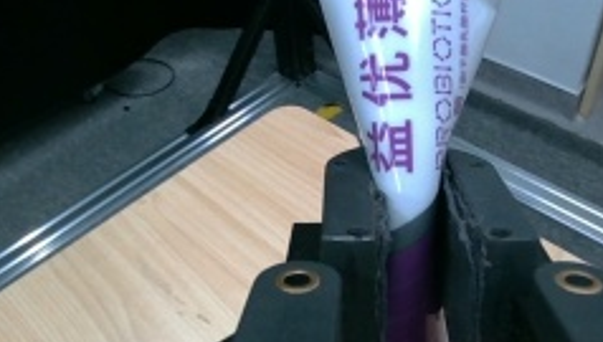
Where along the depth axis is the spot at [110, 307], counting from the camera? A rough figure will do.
0.4 m

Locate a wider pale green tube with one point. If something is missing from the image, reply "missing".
missing

